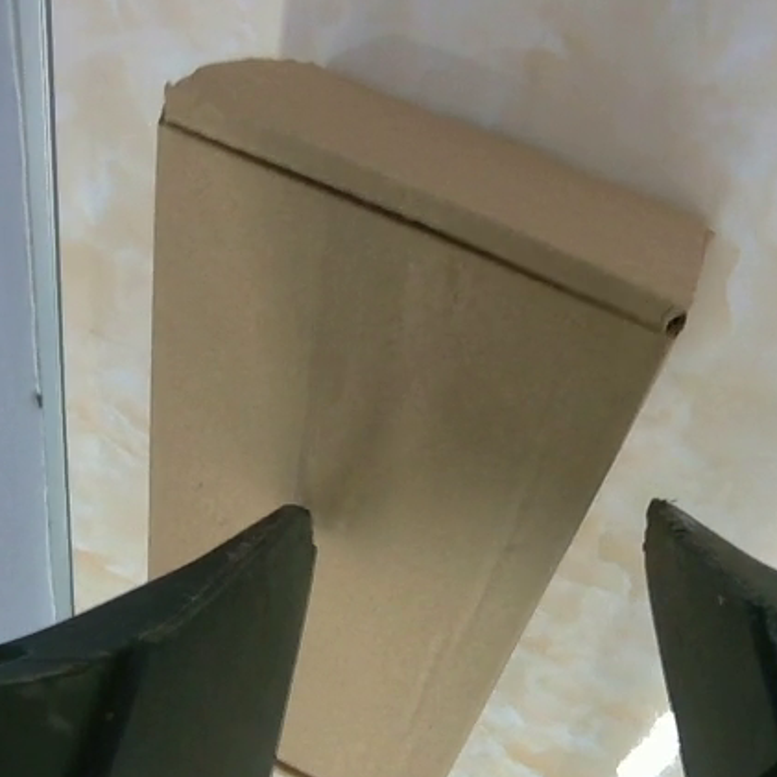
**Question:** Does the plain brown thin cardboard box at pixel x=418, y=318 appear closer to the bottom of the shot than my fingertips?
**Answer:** no

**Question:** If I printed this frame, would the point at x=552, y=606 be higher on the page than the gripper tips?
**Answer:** no

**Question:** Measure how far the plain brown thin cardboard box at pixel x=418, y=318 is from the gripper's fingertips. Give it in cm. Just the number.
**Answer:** 5

